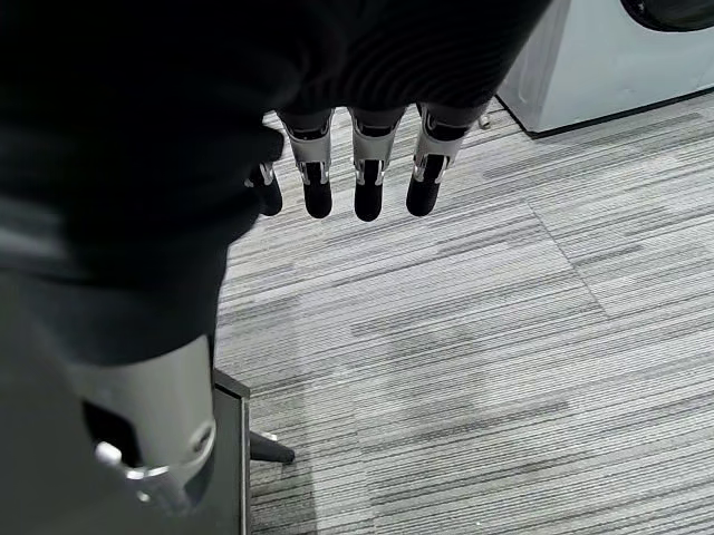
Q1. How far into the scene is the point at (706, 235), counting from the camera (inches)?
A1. 25.4 in

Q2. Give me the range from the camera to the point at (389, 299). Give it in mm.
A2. 708 mm

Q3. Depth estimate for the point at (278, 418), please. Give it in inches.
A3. 24.6 in

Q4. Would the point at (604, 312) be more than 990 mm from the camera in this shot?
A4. nope

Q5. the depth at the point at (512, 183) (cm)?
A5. 80.2 cm

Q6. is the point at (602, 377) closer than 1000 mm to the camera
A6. yep

